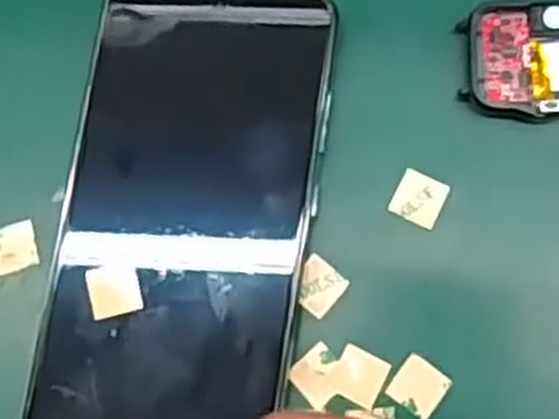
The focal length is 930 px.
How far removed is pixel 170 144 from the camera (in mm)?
302

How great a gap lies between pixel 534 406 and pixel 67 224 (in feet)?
0.52

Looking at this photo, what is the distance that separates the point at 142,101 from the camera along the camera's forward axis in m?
0.30

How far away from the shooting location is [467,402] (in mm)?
292

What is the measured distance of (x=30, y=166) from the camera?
31.5 cm

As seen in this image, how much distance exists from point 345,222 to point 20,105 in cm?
11.8

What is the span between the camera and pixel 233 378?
28.8 centimetres

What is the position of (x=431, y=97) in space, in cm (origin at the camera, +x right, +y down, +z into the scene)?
(5.0, -3.6, 30.2)

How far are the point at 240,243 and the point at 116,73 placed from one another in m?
0.07

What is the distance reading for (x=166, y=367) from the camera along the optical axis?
29.2cm

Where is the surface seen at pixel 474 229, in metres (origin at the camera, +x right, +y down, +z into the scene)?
(0.063, 0.007, 0.299)

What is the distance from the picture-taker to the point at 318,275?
0.30 m

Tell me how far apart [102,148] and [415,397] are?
126 mm

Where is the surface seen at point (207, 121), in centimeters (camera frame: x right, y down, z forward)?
(-2.3, -2.8, 30.1)

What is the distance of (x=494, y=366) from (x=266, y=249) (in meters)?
0.08

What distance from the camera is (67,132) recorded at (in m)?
0.31

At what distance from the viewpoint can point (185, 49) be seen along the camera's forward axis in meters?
0.30

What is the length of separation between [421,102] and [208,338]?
0.331 feet
